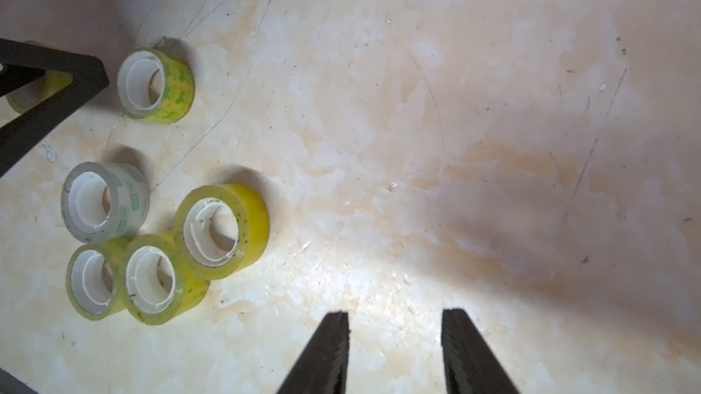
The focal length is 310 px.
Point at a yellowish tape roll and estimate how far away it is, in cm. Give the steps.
Position in the image: (213, 261)
Endpoints: (178, 245), (267, 210)
Size in the image = √((267 - 178)² + (245 - 210)²) = 96 px
True size ≈ 5.1 cm
Distance from the camera = focal length × true size / size in the image = 310 × 5.1 / 96 = 16.5 cm
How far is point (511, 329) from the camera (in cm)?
14.7
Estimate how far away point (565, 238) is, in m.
0.144
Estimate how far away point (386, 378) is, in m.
0.160
